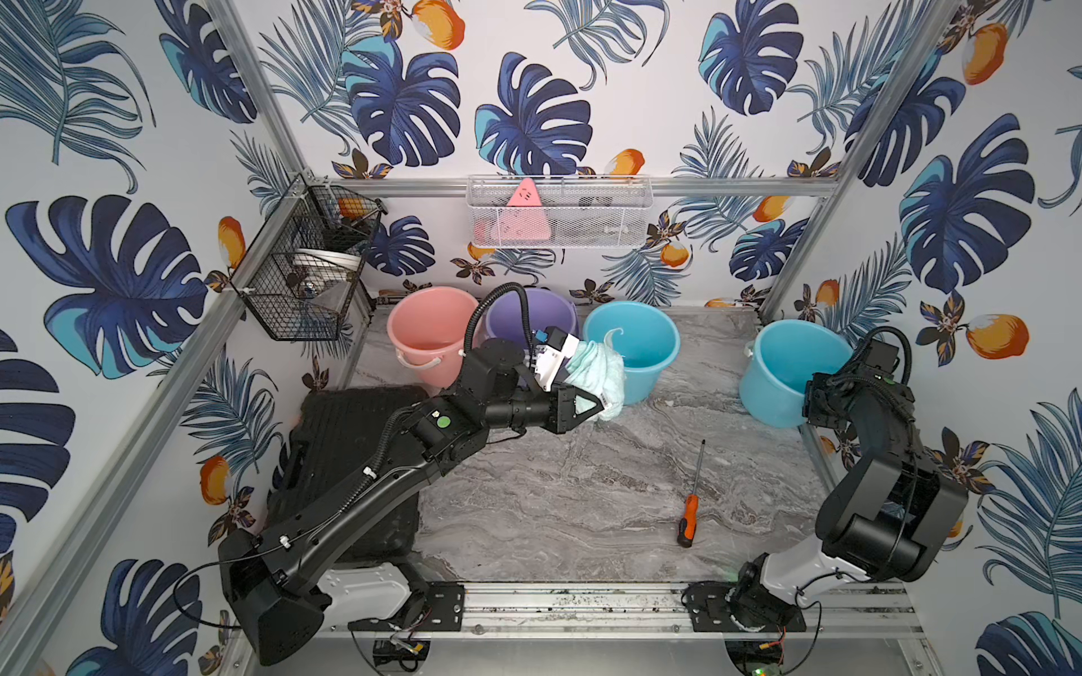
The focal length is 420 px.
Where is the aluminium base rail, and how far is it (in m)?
(484, 608), 0.772 m
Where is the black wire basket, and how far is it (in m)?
(299, 280), 0.848 m
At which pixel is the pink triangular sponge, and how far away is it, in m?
(523, 218), 0.924 m
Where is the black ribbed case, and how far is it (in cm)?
(333, 434), 89.6 cm
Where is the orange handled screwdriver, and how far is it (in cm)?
(686, 534), 81.8 cm
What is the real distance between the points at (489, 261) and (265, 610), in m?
0.918
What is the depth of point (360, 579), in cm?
49.7
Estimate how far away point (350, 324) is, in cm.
120.7
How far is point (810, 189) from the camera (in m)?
0.952
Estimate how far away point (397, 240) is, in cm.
109.2
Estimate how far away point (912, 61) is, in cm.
75.5
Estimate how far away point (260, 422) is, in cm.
82.2
